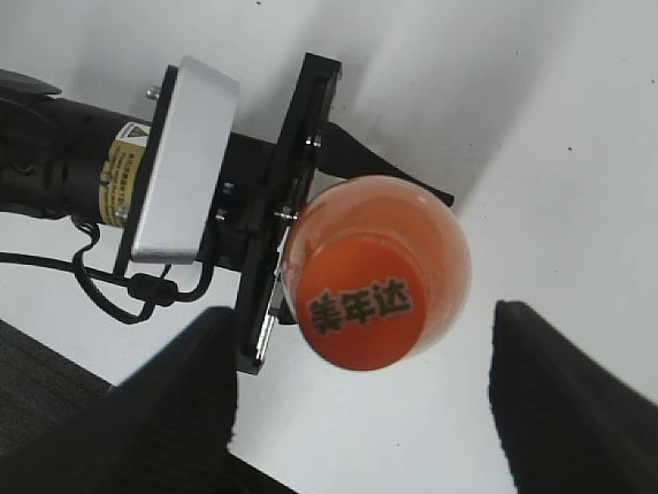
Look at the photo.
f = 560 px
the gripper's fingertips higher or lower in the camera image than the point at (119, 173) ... lower
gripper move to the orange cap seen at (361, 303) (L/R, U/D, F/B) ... left by 1 millimeter, up by 13 millimeters, back by 2 millimeters
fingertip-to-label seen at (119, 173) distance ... 183 millimeters
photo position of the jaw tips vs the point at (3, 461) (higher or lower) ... higher
